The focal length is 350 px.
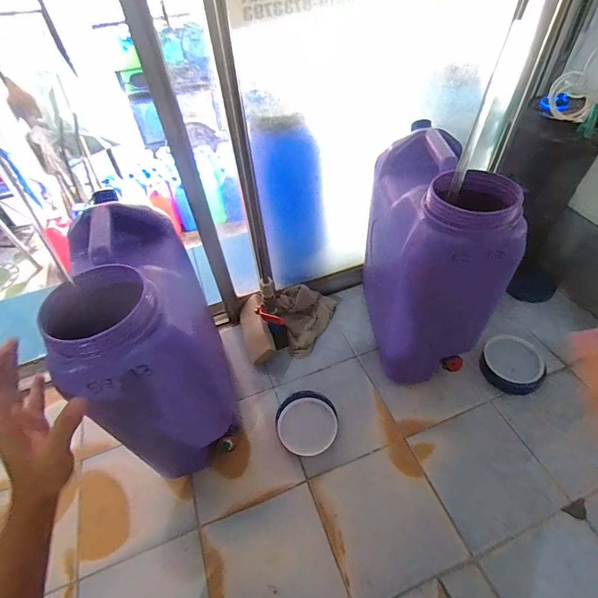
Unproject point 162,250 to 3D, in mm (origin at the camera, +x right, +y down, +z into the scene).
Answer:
(-217, -77, 564)

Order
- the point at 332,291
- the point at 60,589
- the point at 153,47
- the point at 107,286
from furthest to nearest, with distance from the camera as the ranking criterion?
the point at 332,291 → the point at 60,589 → the point at 153,47 → the point at 107,286

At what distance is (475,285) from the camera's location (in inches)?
21.76

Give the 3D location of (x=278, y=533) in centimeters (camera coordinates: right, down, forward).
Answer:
(-3.5, 39.7, 60.2)

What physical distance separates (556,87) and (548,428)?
0.627m

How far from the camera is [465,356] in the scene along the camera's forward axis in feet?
2.560

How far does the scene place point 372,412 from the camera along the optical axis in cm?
72.3

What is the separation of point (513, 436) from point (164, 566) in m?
0.659

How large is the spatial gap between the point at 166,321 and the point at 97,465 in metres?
0.469

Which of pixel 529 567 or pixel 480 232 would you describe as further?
pixel 529 567

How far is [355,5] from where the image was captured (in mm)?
557

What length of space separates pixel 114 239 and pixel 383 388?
58.3 centimetres

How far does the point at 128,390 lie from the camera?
16.50 inches

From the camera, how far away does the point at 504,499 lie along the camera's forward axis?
23.69 inches

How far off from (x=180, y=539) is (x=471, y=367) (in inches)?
25.66

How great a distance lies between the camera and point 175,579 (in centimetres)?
56.8

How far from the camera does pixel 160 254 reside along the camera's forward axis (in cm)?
56.2

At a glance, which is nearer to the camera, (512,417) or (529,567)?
(529,567)

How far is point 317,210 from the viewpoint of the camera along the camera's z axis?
30.13 inches

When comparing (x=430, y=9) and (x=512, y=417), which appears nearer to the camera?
(x=430, y=9)

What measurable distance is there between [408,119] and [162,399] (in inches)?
26.70

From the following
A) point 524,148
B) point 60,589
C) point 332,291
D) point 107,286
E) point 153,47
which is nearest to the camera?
point 107,286

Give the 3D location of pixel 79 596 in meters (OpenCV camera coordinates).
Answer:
(-0.343, 0.466, 0.555)
